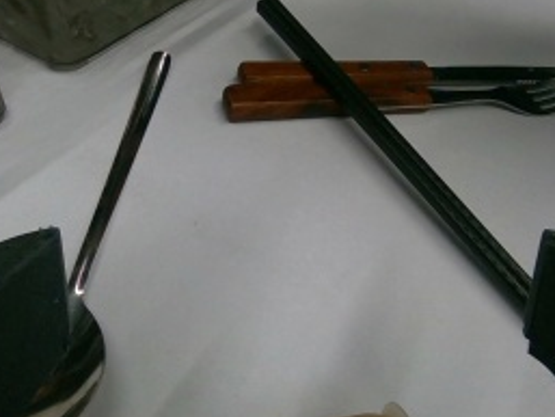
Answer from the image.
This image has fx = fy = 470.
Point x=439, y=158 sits 8 inches from the camera.
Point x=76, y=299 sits 5 inches from the camera.
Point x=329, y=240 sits 7 inches from the camera.
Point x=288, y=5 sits 11 inches from the camera.
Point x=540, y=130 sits 9 inches from the camera.
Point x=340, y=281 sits 6 inches from the camera.
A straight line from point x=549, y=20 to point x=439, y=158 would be 7 inches long.
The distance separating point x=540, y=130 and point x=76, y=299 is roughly 9 inches.
